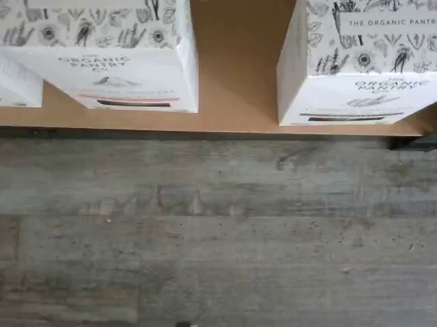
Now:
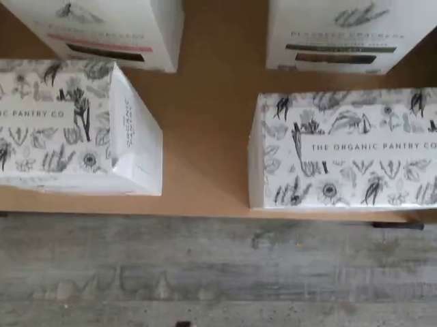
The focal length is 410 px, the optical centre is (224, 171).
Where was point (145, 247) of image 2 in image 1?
[179, 169]
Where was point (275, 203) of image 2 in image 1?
[317, 72]
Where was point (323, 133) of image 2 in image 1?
[359, 11]
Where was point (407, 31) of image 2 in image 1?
out of view
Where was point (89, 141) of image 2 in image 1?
[157, 20]
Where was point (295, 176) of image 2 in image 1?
[334, 48]
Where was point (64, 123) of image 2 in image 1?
[137, 4]
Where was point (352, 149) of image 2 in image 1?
[384, 24]
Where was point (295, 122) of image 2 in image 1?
[335, 2]
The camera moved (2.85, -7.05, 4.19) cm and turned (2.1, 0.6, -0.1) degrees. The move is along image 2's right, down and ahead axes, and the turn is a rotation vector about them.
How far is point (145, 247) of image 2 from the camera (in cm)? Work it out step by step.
Match in image 1: (179, 169)
Lens distortion: small
Without the rotation = (179, 169) rotated by (-2.1, -0.6, 0.1) degrees = (175, 184)
Parallax in y = 184 − 247 = -63 px
Pixels from centre = 184 − 171 = 13 px
Depth = (focal length × move down − pixels from centre × move ahead) / parallax = (410 × (-7.05) − 13 × 4.19) / (-63) = (-2890.5 − 54.47) / (-63) = -2944.97 / (-63) = 46.7 cm
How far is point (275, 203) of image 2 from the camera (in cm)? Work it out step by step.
Match in image 1: (317, 72)
Lens distortion: small
Without the rotation = (317, 72) rotated by (-2.1, -0.6, 0.1) degrees = (312, 88)
Parallax in y = 88 − 203 = -115 px
Pixels from centre = 88 − 171 = -83 px
Depth = (focal length × move down − pixels from centre × move ahead) / parallax = (410 × (-7.05) − (-83) × 4.19) / (-115) = (-2890.5 − (-347.77)) / (-115) = -2542.73 / (-115) = 22.1 cm
